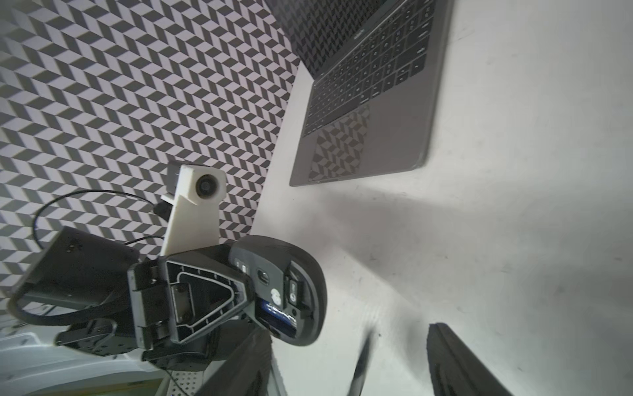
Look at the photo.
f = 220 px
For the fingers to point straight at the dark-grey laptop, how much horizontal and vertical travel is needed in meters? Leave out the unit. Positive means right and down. (0.05, -0.13)
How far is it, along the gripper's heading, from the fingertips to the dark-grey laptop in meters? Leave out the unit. 0.27
